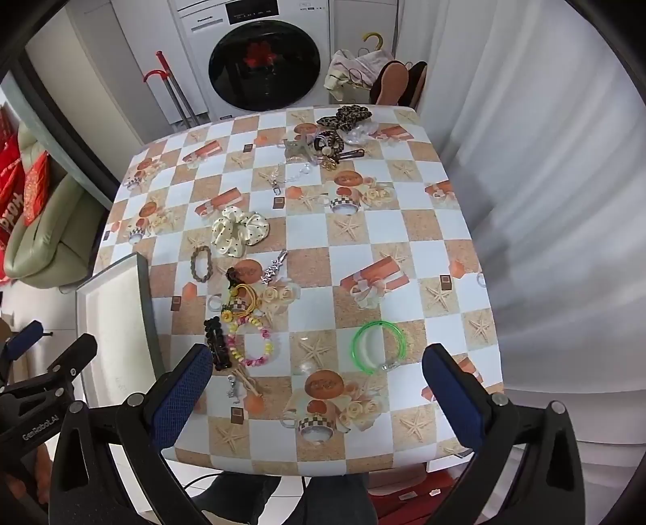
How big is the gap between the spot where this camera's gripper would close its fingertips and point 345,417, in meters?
0.237

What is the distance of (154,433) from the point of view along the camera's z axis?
0.056 m

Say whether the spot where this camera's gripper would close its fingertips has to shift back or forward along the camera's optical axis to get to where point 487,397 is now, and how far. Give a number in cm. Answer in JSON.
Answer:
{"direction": "back", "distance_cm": 6.6}

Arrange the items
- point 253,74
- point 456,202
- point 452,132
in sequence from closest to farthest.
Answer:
1. point 456,202
2. point 452,132
3. point 253,74

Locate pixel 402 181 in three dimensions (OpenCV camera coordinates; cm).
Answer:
(16.5, -17.9, 43.2)

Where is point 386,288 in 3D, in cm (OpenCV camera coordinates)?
(10.4, 1.9, 36.4)

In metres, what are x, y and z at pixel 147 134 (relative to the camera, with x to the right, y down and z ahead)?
(-0.758, -0.633, 0.790)

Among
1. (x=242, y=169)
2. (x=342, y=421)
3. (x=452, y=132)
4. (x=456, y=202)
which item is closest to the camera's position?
(x=342, y=421)

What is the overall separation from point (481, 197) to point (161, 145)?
0.897 meters

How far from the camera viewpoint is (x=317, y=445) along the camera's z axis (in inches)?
11.24

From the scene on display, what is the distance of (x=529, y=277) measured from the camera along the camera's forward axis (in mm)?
395

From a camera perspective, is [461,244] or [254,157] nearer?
[461,244]

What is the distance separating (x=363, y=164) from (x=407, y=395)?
0.415 metres

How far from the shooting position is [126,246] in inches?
16.35

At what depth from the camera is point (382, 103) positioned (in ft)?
2.348

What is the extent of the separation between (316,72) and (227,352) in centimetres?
114.8

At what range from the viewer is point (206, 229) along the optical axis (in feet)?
1.358

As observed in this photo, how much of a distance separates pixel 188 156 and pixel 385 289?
0.523m

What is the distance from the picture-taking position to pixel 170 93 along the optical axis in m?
0.646

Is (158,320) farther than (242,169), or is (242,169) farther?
(242,169)

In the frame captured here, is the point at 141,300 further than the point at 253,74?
No

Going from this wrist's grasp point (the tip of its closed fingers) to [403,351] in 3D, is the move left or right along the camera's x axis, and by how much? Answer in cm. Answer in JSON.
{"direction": "right", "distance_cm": 12.3}

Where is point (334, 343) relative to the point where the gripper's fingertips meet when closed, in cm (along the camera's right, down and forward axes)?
(2.3, 5.8, 21.1)

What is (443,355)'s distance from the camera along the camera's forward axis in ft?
0.291

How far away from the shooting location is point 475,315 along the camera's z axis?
1.111ft

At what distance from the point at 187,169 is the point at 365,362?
0.529m

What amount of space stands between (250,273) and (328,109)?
44.3cm
